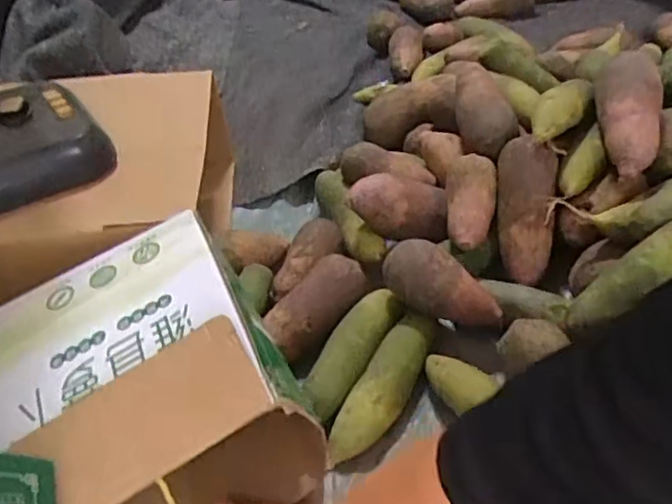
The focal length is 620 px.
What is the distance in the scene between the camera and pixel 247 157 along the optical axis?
3.469ft

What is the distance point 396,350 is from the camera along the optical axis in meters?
0.650

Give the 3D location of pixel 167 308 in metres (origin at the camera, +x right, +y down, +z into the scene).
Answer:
(-0.143, 0.048, 0.530)

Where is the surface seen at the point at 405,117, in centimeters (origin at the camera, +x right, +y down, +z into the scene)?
(10.9, -21.1, 96.3)

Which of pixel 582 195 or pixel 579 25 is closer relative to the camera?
pixel 582 195

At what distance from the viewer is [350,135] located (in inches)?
40.81

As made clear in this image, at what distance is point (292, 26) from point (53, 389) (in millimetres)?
1155

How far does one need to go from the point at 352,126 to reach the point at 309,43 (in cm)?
48.8

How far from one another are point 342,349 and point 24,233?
0.365 metres

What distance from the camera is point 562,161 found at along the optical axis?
73.9cm

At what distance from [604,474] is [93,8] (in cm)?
119.6

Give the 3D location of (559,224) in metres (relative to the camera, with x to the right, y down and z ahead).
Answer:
(0.291, -0.036, 0.792)

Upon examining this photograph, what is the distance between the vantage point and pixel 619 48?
1067mm

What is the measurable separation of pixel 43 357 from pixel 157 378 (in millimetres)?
131

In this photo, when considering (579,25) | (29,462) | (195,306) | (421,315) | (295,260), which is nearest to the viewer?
(29,462)

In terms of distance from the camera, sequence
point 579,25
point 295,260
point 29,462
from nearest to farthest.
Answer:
point 29,462 < point 295,260 < point 579,25

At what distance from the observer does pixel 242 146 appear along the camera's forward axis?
106.9 centimetres

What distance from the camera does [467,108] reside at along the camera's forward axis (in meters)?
0.803

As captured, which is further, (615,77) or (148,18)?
(148,18)

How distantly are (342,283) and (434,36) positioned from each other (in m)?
0.660

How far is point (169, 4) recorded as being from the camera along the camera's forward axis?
62.23 inches

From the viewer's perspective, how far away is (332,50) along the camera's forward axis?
4.673 feet

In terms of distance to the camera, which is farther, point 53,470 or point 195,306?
point 195,306
